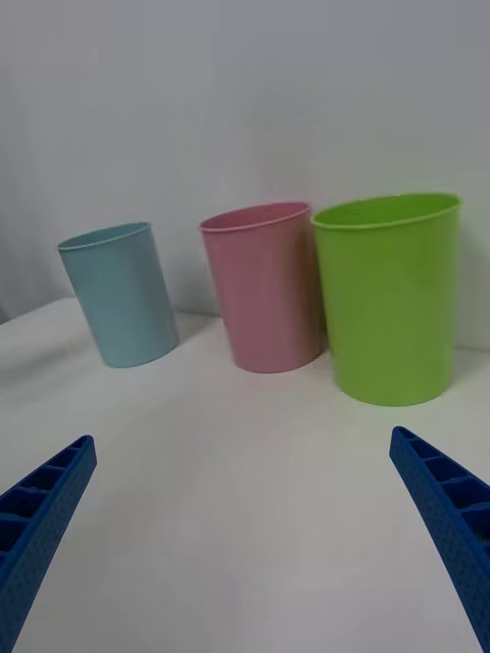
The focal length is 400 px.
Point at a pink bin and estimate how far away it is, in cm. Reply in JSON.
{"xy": [263, 291], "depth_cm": 51.9}
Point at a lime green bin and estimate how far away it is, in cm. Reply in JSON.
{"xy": [392, 301], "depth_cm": 40.6}
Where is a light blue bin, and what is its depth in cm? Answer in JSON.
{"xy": [121, 297], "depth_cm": 62.8}
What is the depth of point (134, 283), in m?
0.631
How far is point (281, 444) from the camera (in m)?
0.455
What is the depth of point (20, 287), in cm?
126.7
